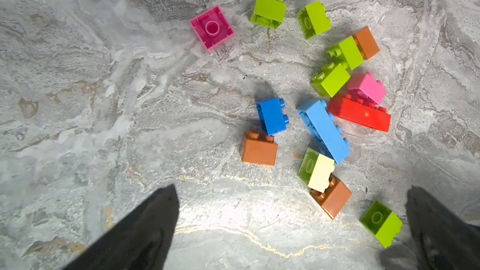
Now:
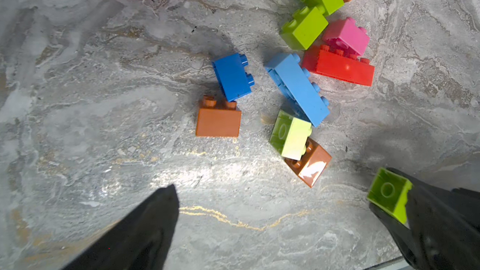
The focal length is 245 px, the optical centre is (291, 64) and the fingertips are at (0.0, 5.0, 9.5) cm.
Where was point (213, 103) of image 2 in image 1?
[256, 136]
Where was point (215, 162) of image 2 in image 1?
[253, 188]
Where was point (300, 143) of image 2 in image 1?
[324, 177]
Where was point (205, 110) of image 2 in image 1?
[250, 141]
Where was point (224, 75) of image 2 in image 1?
[266, 114]
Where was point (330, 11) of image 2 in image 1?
[352, 67]
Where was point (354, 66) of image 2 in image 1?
[373, 114]
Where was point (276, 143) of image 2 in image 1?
[303, 176]
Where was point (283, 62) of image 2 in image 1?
[312, 107]
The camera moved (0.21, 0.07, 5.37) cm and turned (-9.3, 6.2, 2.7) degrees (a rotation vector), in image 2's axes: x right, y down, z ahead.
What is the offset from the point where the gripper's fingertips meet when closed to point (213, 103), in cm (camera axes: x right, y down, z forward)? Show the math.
In image 1: (256, 136)
Lens distortion: small, but non-square pixels can throw off triangulation
Depth by eye ≈ 18.7 cm
Right of the camera ≈ -5.9 cm
Down from the camera ≈ 2.8 cm
From the fingertips = (right, down, depth) − fingertips = (-5.9, 2.8, 18.7) − (0.0, 5.0, 9.5) = (-5.9, -2.2, 9.2) cm
Would closing now pinch that exact spot? no
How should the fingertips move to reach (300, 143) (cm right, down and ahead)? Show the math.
In image 1: (324, 177)
Lens distortion: small, but non-square pixels can throw off triangulation
Depth by eye ≈ 21.1 cm
Right of the camera ≈ 0.8 cm
Down from the camera ≈ 6.4 cm
From the fingertips = (right, down, depth) − fingertips = (0.8, 6.4, 21.1) − (0.0, 5.0, 9.5) = (0.8, 1.4, 11.6) cm
Would closing now pinch that exact spot? no
